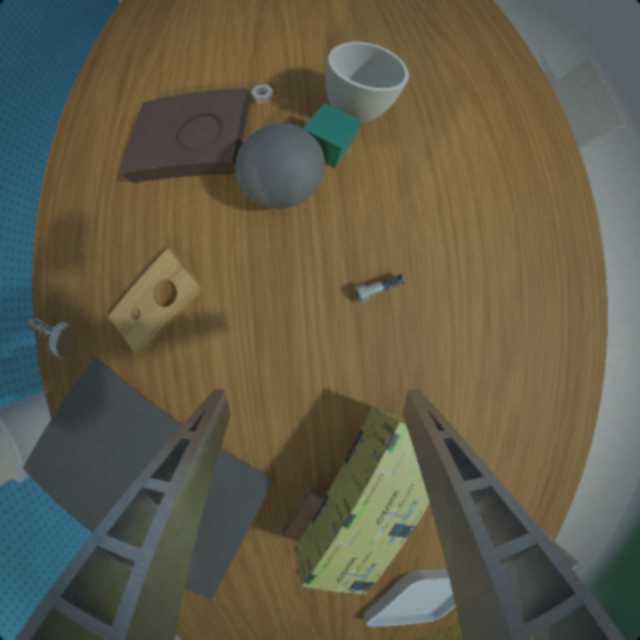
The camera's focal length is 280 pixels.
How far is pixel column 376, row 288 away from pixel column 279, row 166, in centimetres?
10.1 cm.

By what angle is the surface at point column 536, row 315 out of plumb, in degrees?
90 deg.

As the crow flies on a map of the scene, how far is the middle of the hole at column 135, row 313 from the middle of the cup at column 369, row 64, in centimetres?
23.7 cm.

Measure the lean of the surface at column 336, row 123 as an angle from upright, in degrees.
90 deg.

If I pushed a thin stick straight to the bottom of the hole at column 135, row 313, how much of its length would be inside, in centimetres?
0.5 cm.

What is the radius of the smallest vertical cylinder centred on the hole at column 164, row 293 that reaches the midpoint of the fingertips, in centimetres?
10.7 cm.

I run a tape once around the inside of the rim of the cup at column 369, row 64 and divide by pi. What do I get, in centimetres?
5.2 cm.

